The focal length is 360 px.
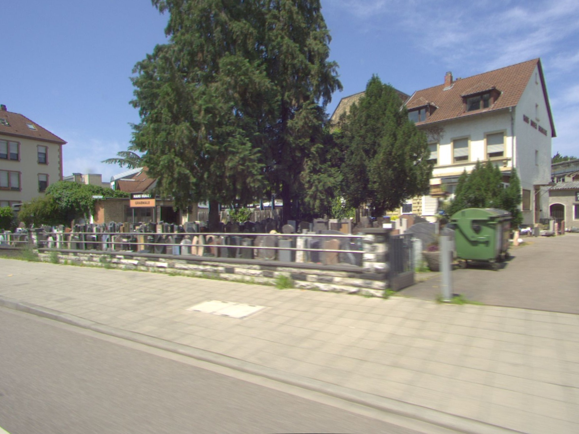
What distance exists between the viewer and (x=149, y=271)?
9710mm

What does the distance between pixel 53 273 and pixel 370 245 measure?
913 cm

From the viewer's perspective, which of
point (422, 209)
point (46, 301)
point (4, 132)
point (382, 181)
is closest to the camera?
point (46, 301)

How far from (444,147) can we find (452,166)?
4.97 ft

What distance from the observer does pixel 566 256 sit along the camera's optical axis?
34.7ft

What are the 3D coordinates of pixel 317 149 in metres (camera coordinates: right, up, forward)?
(1.45, 3.24, 17.78)

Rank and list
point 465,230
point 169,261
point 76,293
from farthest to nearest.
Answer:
point 169,261
point 465,230
point 76,293

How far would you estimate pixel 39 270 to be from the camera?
11.0m

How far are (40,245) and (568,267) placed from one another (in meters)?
16.8

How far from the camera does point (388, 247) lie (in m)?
6.21

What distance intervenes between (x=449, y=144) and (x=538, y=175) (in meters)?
7.64

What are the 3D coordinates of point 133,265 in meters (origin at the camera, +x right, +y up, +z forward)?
(-4.32, -1.30, 10.16)

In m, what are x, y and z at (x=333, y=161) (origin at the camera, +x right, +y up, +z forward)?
(2.39, 2.87, 18.98)

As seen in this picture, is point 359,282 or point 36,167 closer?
point 359,282

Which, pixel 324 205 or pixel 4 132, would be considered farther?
pixel 4 132

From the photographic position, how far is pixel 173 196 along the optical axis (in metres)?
14.2

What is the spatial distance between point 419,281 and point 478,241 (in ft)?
7.01

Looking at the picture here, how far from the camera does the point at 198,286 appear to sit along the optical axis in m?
7.68

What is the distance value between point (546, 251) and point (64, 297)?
14.2m

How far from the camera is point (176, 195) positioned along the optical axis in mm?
13861

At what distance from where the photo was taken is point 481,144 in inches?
938

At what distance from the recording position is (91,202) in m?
32.7

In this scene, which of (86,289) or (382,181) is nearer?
(86,289)
